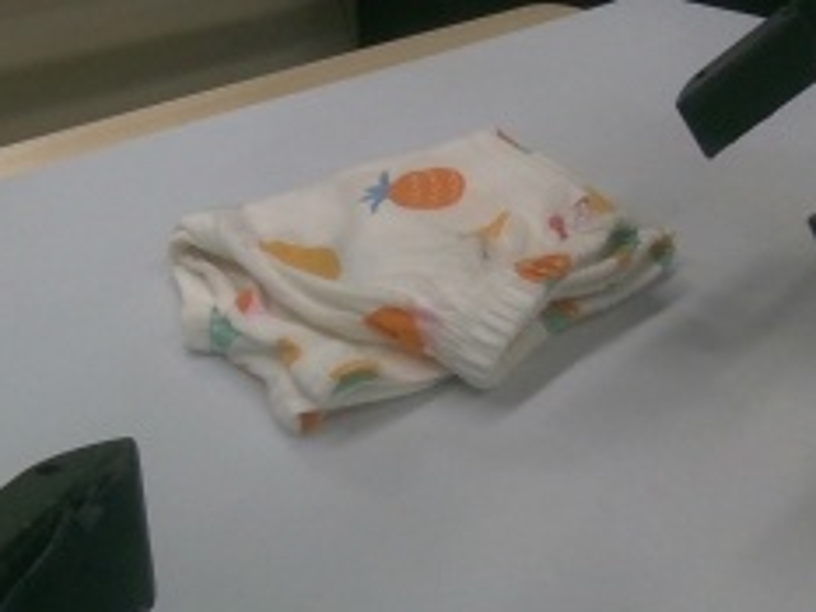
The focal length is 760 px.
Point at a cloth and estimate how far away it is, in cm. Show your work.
Pixel: (422, 271)
Edge pixels: (186, 346), (627, 218)
Apparent size = sqrt((627 - 186)^2 + (346 - 218)^2) = 459 px
Actual size ≈ 15.1 cm
Depth = focal length * actual size / apparent size = 760 * 15.1 / 459 = 25.0 cm
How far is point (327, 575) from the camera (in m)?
0.184
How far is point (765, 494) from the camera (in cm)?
20.0
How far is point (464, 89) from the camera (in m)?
0.437
